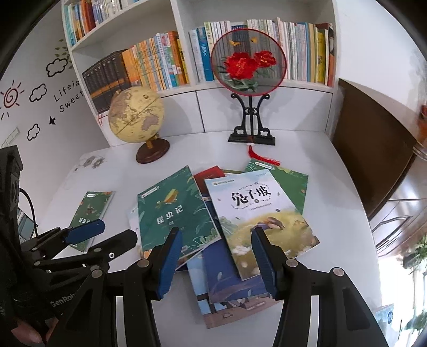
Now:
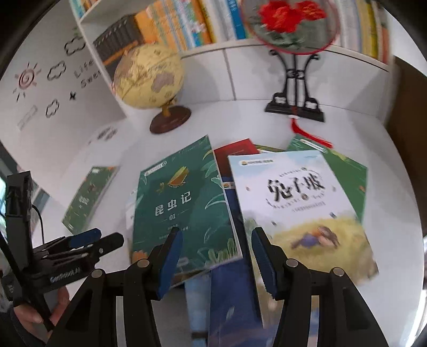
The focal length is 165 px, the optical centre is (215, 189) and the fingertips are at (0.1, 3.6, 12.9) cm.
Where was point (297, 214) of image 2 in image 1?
[252, 212]
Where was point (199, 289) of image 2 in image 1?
[197, 265]
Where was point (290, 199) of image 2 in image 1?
[247, 203]
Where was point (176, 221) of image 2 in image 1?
[174, 225]
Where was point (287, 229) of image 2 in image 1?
[246, 221]
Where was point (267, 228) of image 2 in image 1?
[233, 221]
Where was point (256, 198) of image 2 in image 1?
[225, 204]
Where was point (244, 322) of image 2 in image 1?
[229, 279]
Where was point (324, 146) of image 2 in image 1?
[273, 165]
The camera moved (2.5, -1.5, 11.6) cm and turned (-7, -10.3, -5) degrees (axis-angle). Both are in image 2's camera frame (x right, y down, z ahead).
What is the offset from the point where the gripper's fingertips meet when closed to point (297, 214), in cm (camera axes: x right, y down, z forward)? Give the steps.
In image 1: (252, 212)
Lens distortion: too large to triangulate
Depth by eye ≈ 17.6 cm
Right of the camera ≈ 9.6 cm
Down from the camera ≈ 3.0 cm
From the fingertips = (right, down, depth) - fingertips = (9.6, 3.0, 17.6) - (0.1, 3.6, 12.9) = (9.5, -0.6, 4.7) cm
Would the fingertips close on that exact spot? no
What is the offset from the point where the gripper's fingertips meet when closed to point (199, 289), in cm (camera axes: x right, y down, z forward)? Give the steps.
In image 1: (197, 265)
Lens distortion: too large to triangulate
Depth by eye ≈ 15.7 cm
Right of the camera ≈ -1.8 cm
Down from the camera ≈ 11.0 cm
From the fingertips = (right, down, depth) - fingertips = (-1.8, 11.0, 15.7) - (0.1, 3.6, 12.9) = (-1.9, 7.4, 2.8) cm
Would the fingertips close on that exact spot? no
